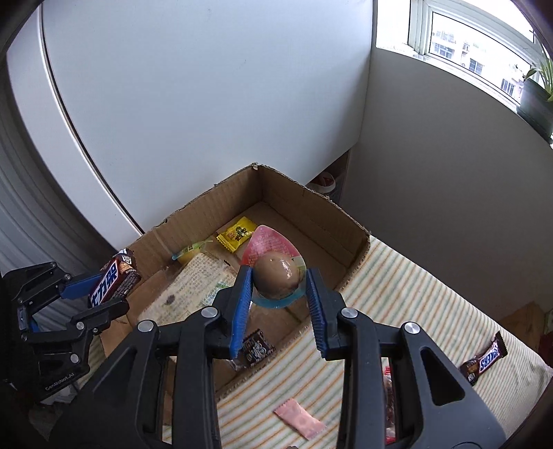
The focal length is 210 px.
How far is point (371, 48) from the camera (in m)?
0.38
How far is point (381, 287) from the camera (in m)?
0.21
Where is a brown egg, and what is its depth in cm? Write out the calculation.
Pixel: (275, 270)
Opposite edges: (262, 255), (288, 295)
Apparent span = √((288 - 262)² + (295 - 255)²) = 48 px
Real span ≈ 2.7 cm
Distance = focal length · real span / apparent span = 210 · 2.7 / 48 = 11.8 cm
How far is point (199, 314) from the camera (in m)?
0.07
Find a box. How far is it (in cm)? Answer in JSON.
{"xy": [333, 244], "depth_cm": 22.7}
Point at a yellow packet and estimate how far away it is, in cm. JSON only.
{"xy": [238, 232], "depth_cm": 24.5}
